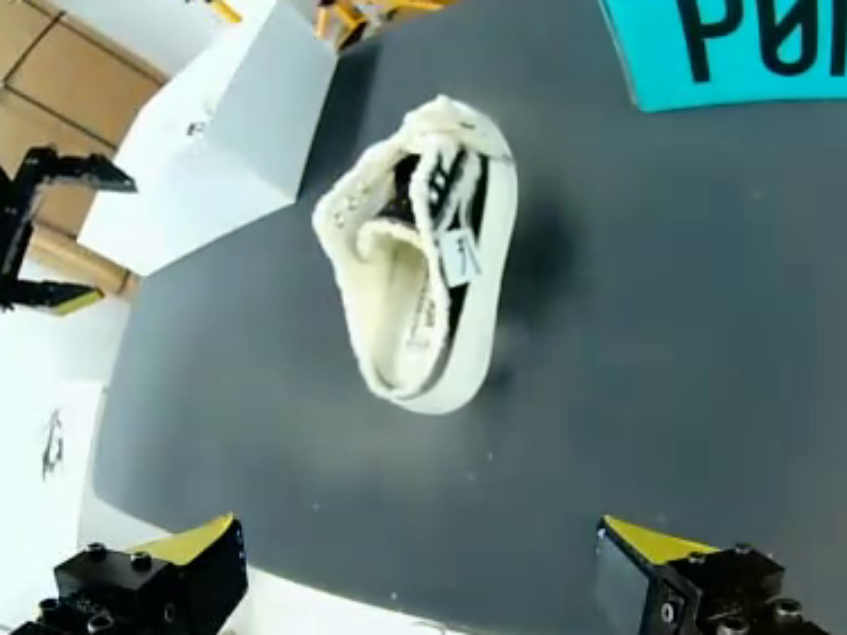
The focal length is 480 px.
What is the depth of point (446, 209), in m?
0.286
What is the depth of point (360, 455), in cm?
35.0
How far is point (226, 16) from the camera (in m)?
1.162
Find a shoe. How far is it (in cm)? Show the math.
Position in the image: (412, 229)
Endpoints: (317, 234), (502, 267)
Size in pixels = sqrt((502 - 317)^2 + (267 - 234)^2) = 188 px
Physical size: about 12.3 cm
Distance from the camera = focal length * physical size / size in pixels = 480 * 12.3 / 188 = 31.4 cm
